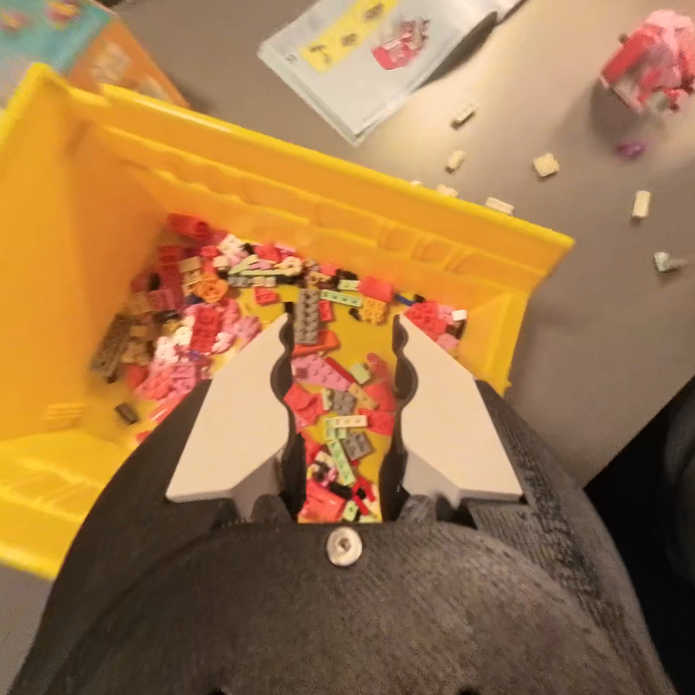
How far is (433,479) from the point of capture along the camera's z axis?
2.61 inches

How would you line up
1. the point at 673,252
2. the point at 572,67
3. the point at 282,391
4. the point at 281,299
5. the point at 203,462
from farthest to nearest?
the point at 572,67
the point at 673,252
the point at 281,299
the point at 282,391
the point at 203,462

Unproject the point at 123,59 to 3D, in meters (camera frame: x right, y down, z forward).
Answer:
(-0.156, -0.200, 0.203)

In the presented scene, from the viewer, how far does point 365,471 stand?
0.720 feet

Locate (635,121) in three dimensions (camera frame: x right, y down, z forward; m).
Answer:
(0.267, -0.210, 0.271)

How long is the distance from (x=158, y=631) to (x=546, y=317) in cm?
28.7

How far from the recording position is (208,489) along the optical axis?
62 mm

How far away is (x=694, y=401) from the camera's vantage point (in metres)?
0.271

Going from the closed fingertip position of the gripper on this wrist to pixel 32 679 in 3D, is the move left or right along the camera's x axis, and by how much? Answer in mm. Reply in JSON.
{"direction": "left", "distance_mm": 43}

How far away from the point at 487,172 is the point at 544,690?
314 millimetres

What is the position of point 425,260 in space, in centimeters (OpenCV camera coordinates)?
(5.1, -5.6, 18.9)

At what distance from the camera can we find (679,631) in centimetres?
28.2

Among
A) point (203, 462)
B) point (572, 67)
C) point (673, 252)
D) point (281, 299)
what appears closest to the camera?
point (203, 462)

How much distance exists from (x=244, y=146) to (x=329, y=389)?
15.9cm

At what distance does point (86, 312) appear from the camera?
0.201 metres

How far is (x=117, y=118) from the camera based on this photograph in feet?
0.517

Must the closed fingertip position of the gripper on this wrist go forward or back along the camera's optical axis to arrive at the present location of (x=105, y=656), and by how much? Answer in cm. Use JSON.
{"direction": "back", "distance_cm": 11.3}

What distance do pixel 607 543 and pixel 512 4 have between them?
17.15 inches

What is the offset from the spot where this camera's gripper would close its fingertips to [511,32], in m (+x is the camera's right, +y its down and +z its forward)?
(0.156, -0.286, 0.126)

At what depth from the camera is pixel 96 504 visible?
60mm

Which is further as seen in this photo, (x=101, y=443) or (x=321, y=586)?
(x=101, y=443)

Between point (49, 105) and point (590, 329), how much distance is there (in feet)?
1.263

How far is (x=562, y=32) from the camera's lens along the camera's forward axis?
28.0 centimetres

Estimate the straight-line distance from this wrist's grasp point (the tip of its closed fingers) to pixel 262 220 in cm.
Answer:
10.9

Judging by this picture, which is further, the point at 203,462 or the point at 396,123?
the point at 396,123

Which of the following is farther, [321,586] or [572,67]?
[572,67]
